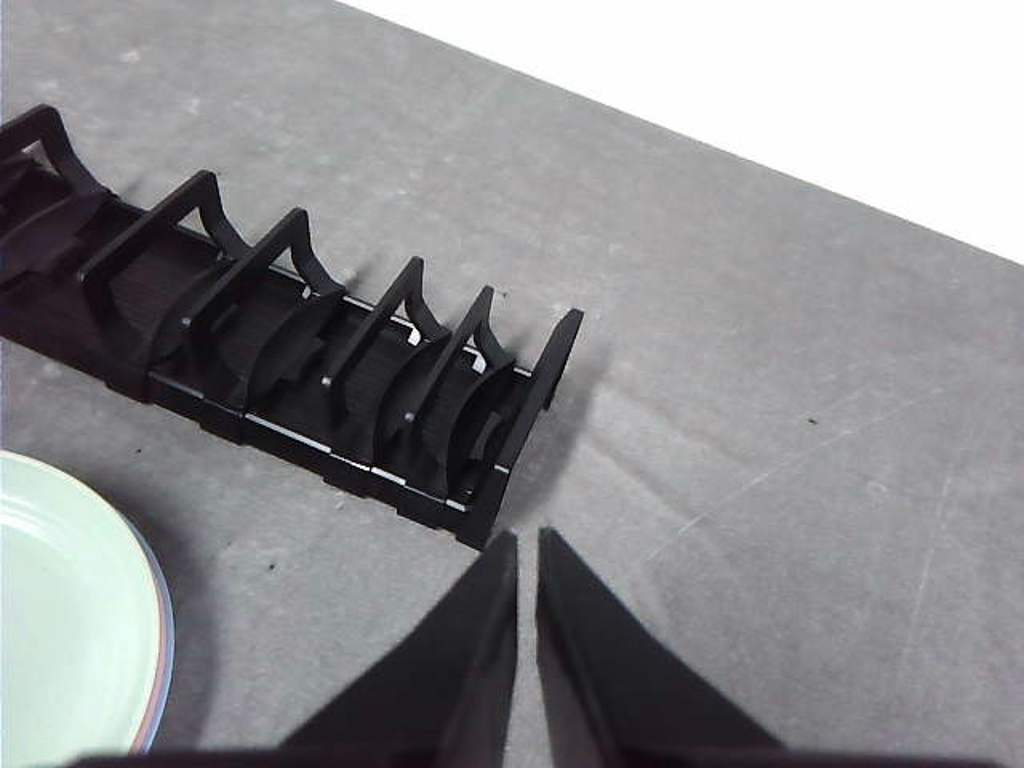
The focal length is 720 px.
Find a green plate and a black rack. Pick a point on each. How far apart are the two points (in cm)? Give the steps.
Green plate: pixel (87, 636), depth ≈ 31.1 cm
Black rack: pixel (410, 412), depth ≈ 33.4 cm
Gap in the image plane ≈ 16.5 cm
Depth gap = 33.4 − 31.1 = 2.3 cm
Total distance = √(gap in the image plane² + depth gap²) = √(16.5² + 2.3²) = 16.7 cm
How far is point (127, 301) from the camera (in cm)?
40.5
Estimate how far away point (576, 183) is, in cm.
60.6
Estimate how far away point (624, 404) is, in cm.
46.5
